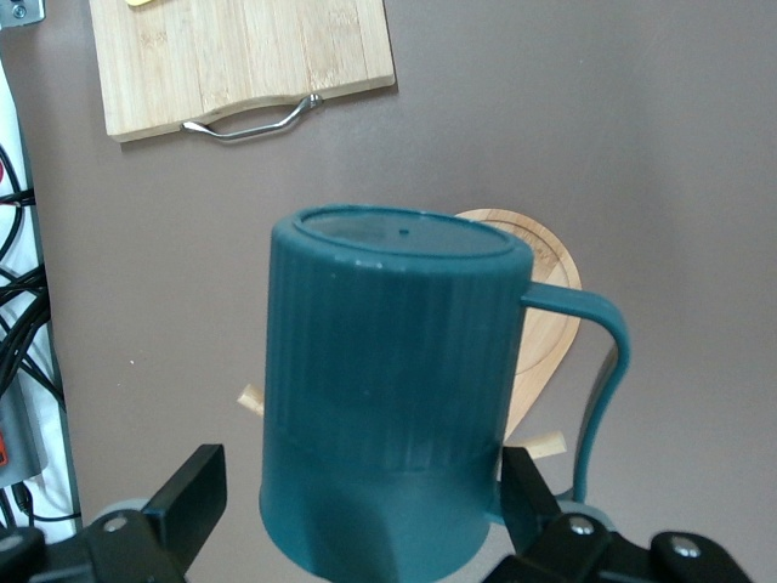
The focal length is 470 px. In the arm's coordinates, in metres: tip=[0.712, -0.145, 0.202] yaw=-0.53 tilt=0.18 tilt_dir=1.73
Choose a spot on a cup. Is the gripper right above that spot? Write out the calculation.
Cup: pixel (390, 377)
Where the gripper would land: (362, 474)
Offset right in the image: about 0.016 m
Offset up in the image: about 0.040 m
Image right, in the arm's axes = (cos(yaw), sin(yaw)) = (cos(-0.53), sin(-0.53)) = (0.863, -0.506)
Image up, in the arm's axes = (-sin(yaw), cos(yaw)) = (0.506, 0.863)
Move = offset right * image right + offset up * image up = 0.016 * (0.863, -0.506) + 0.040 * (0.506, 0.863) = (0.034, 0.026) m
Target = tip + move = (0.712, -0.145) + (0.034, 0.026) = (0.746, -0.119) m
Length of the move = sqrt(0.034^2 + 0.026^2) = 0.043 m
Lined up (within 0.02 m)? 0.043 >= 0.02, so no
